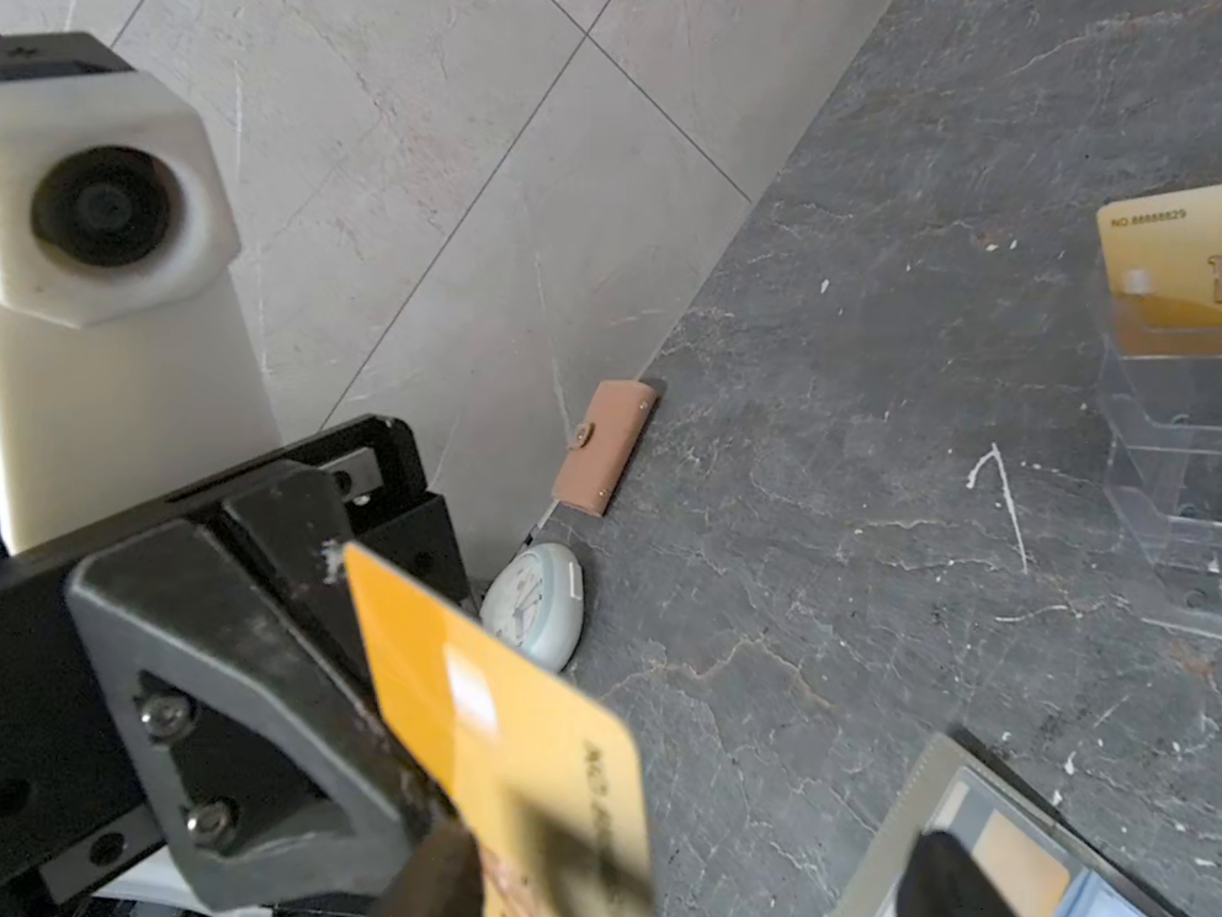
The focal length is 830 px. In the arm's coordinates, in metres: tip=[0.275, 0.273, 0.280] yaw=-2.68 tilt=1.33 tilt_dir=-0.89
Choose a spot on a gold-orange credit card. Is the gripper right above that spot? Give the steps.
Gold-orange credit card: at (526, 752)
Spot straight below the gripper: (707, 864)
Error right in the image ≈ -0.001 m
Error up in the image ≈ 0.004 m
Image right, in the arm's axes = (cos(yaw), sin(yaw)) = (cos(-2.68), sin(-2.68)) = (-0.895, -0.445)
Image up, in the arm's axes = (-sin(yaw), cos(yaw)) = (0.445, -0.895)
Move = error right × image right + error up × image up = -0.001 × (-0.895, -0.445) + 0.004 × (0.445, -0.895) = (0.003, -0.003) m
Target = tip + move = (0.275, 0.273) + (0.003, -0.003) = (0.278, 0.270) m
Length of the move = √(0.003² + (-0.003)²) = 0.004 m
Lined up (within 0.02 m)? 0.004 < 0.02, so yes
